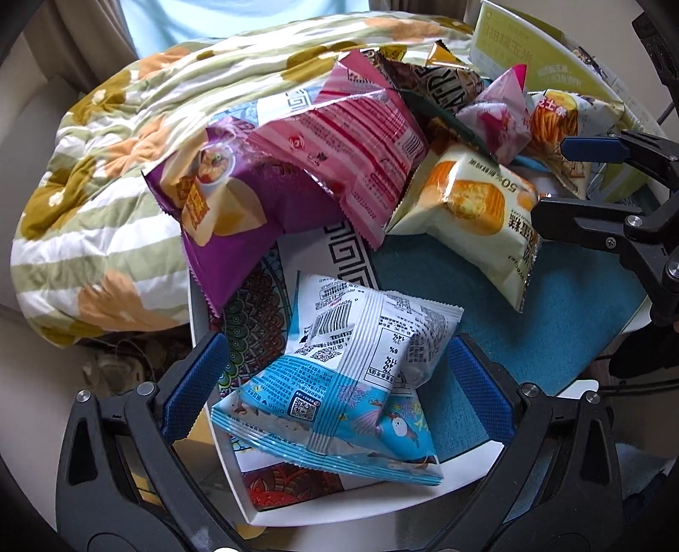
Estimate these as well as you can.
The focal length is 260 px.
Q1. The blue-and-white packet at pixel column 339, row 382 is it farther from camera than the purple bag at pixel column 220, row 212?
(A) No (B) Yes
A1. A

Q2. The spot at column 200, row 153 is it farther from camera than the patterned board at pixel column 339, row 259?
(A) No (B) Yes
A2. A

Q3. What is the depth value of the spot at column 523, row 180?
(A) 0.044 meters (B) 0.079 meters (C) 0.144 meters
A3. C

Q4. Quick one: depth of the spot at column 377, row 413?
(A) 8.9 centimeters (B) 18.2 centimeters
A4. A

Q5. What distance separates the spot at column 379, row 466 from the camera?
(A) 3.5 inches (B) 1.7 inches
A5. A

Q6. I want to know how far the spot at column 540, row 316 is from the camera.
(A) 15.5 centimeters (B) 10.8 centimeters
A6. A

